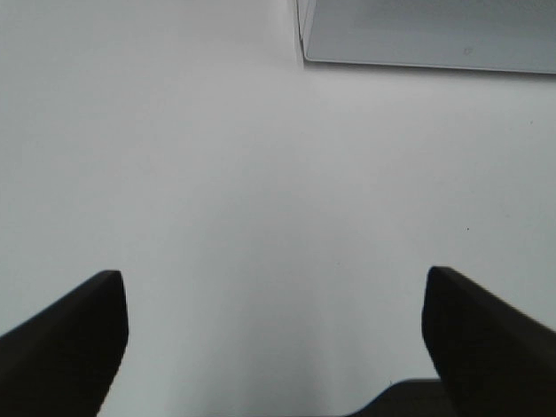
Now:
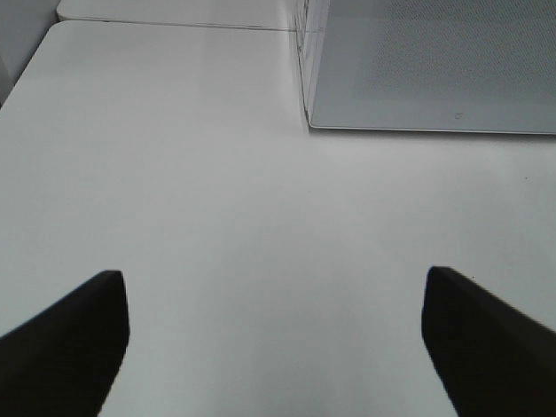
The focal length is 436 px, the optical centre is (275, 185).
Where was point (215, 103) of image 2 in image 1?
[200, 27]
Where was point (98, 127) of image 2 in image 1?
[68, 52]
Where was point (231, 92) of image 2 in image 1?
[217, 15]
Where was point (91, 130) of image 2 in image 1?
[60, 56]
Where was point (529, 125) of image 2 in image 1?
[541, 64]
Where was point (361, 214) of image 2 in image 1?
[356, 160]
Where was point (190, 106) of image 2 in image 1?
[171, 29]
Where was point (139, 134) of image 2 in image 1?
[115, 62]
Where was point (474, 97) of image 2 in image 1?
[487, 31]
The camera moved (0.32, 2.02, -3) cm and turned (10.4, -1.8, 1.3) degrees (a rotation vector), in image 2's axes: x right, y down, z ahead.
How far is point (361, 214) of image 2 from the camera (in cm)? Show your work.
In image 1: (356, 160)
Lens distortion: small
Corrected for the turn = (356, 160) rotated by (-10.4, 1.8, -1.3) degrees = (371, 238)
Disparity in y = 238 - 214 = 24 px
Pixels from centre = 238 - 185 = 53 px
Depth = (focal length × move down - pixels from centre × move ahead) / disparity = (436 × 2.02 - 53 × (-3)) / 24 = (880.72 - (-159)) / 24 = 1039.72 / 24 = 43.3 cm
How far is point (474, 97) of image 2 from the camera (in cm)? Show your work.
In image 1: (487, 31)
Lens distortion: small
Corrected for the turn = (487, 31) rotated by (-10.4, 1.8, -1.3) degrees = (491, 109)
Disparity in x = 491 - 474 = 17 px
Pixels from centre = 491 - 275 = 216 px
Depth = (focal length × move right - pixels from centre × move ahead) / disparity = (436 × 0.32 - 216 × (-3)) / 17 = (139.52 - (-648)) / 17 = 787.52 / 17 = 46.3 cm
